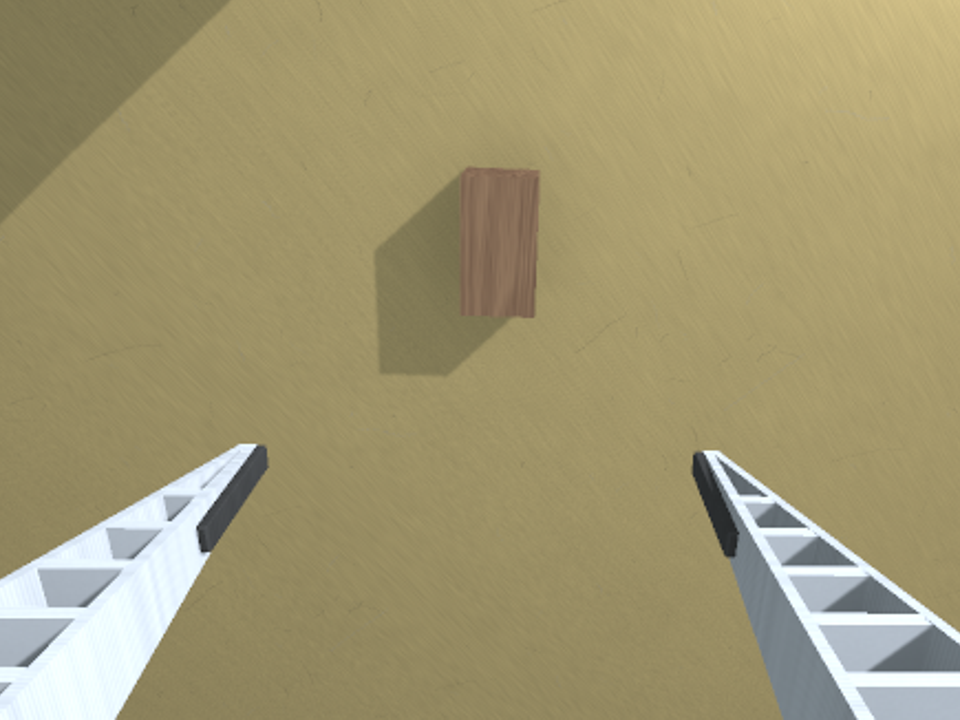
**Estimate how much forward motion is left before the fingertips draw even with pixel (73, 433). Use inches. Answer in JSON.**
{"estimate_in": 7.8}

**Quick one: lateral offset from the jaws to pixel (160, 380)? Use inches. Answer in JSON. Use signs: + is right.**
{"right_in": -7.7}

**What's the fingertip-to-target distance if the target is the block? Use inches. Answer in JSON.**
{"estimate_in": 6.6}

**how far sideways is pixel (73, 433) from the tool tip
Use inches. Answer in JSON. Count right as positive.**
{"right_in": -9.9}

